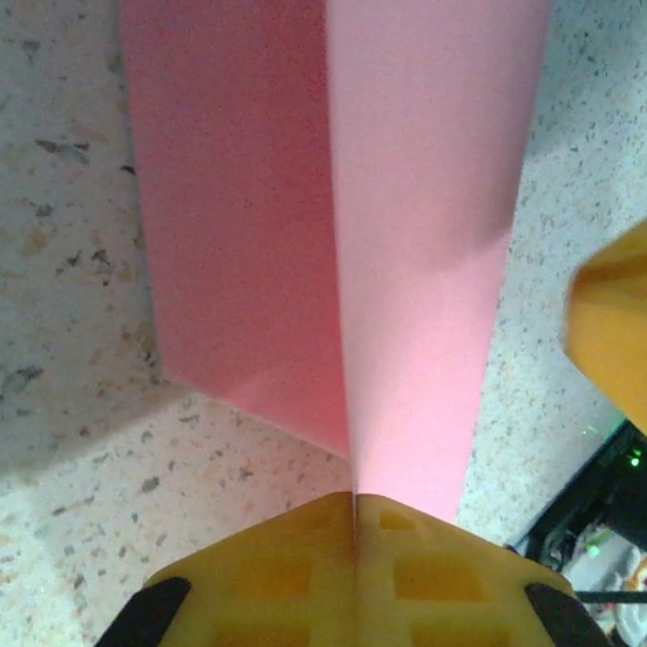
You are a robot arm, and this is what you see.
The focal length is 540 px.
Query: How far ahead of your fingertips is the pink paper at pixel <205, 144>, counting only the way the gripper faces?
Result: Something like 0.8 centimeters.
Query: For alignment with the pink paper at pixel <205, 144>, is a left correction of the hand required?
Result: Yes.
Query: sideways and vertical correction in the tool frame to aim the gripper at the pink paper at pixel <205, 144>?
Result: You'd move 2.1 centimeters left and 6.2 centimeters up.
